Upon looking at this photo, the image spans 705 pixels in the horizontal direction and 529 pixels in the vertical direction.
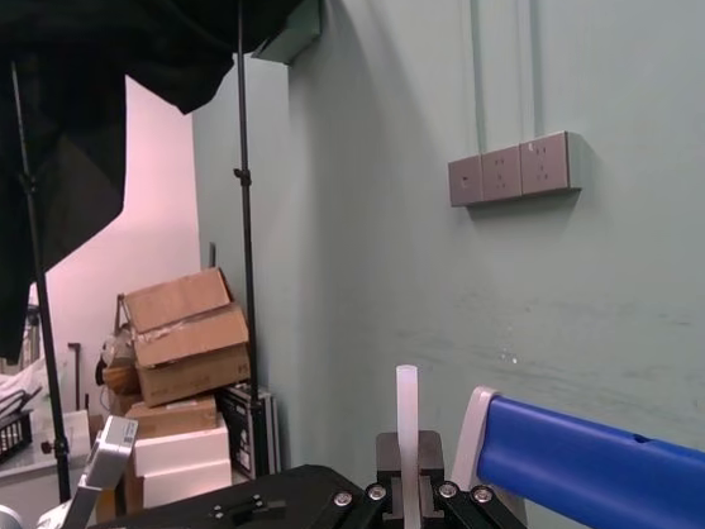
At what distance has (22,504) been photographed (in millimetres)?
1128

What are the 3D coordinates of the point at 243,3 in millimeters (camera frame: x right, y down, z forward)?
(-253, -610, 1175)

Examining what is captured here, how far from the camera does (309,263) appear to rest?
5.085ft

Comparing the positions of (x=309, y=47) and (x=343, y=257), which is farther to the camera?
(x=309, y=47)

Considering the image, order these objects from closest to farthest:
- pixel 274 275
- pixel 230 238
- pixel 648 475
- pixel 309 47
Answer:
pixel 648 475, pixel 309 47, pixel 274 275, pixel 230 238

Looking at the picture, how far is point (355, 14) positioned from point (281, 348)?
1.095 m

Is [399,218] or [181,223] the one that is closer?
[399,218]

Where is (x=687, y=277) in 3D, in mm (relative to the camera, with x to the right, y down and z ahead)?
(437, 17, 624)

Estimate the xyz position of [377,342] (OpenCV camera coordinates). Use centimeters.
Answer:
(6.4, 19.6, 125.3)

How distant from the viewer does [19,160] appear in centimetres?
113.7

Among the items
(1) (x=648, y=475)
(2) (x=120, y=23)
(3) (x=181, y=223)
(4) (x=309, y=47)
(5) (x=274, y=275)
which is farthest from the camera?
(3) (x=181, y=223)

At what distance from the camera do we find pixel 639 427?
68.7cm

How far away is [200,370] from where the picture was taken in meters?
1.847

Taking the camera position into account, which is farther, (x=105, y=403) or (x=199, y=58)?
(x=105, y=403)

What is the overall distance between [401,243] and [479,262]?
24.4 centimetres

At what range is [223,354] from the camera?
73.57 inches

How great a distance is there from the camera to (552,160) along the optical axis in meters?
0.750

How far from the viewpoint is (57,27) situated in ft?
3.408

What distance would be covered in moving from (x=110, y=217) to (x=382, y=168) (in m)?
0.680

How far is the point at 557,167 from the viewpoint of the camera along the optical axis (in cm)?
74.4

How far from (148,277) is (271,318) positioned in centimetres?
102.3

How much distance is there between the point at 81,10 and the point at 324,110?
2.004 feet

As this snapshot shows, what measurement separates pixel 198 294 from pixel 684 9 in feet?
5.455
